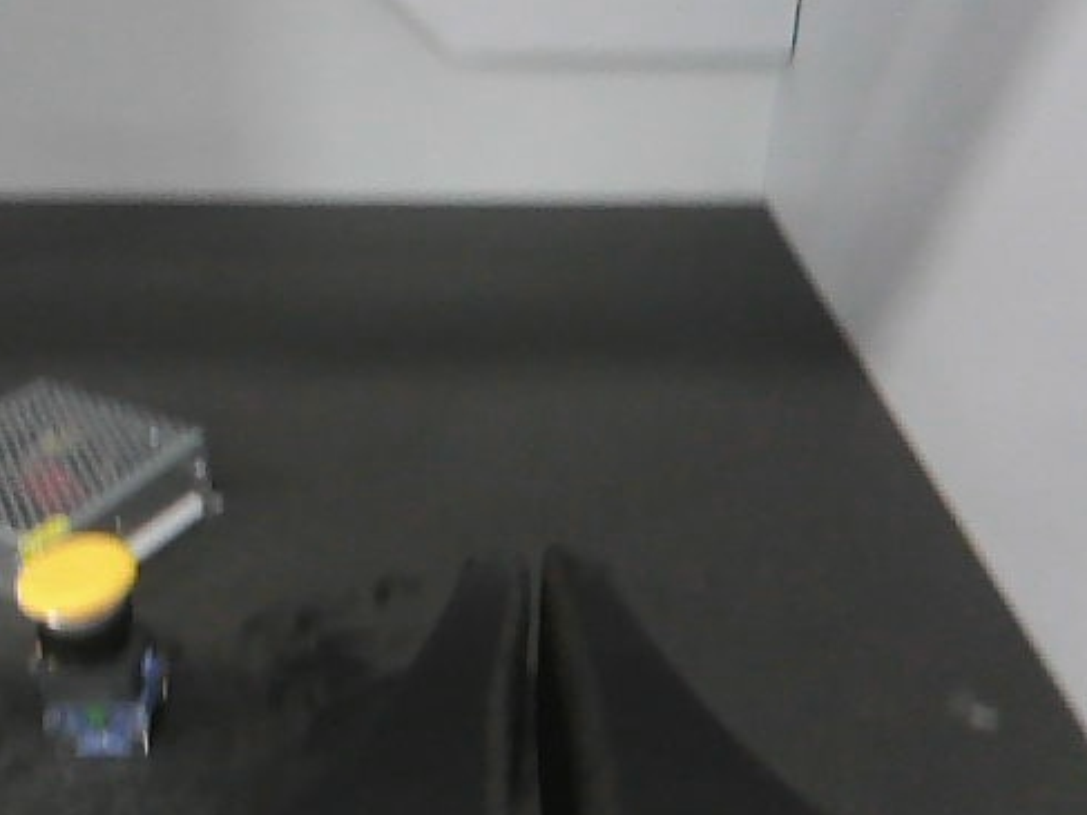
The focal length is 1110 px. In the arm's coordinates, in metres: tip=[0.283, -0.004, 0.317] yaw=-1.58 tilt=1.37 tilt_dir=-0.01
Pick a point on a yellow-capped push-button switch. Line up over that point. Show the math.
Yellow-capped push-button switch: pixel (79, 579)
Spot straight below the gripper: below the picture
Gap right in the picture ≈ -0.149 m
Gap up in the picture ≈ 0.194 m
Picture right, in the arm's axes = (cos(yaw), sin(yaw)) = (cos(-1.58), sin(-1.58)) = (-0.009, -1.000)
Picture up, in the arm's axes = (-sin(yaw), cos(yaw)) = (1.000, -0.009)
Move = gap right * picture right + gap up * picture up = -0.149 * (-0.009, -1.000) + 0.194 * (1.000, -0.009) = (0.195, 0.147) m
New position = tip + move = (0.283, -0.004) + (0.195, 0.147) = (0.478, 0.143) m
Length of the move = sqrt(0.195^2 + 0.147^2) = 0.244 m
Lined up before moving (within 0.02 m)? 0.244 >= 0.02, so no
